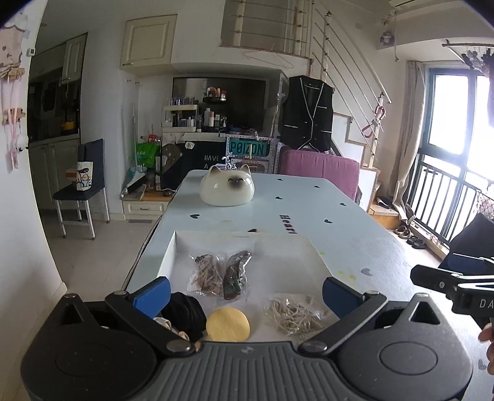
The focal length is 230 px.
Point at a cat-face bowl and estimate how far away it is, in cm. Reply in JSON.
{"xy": [227, 188], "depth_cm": 67.5}
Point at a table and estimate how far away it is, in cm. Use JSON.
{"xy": [354, 246], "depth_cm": 54.4}
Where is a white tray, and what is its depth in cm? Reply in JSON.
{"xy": [168, 262], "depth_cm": 37.8}
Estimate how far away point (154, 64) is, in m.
1.45
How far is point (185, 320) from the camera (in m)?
0.27
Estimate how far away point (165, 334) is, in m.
0.06
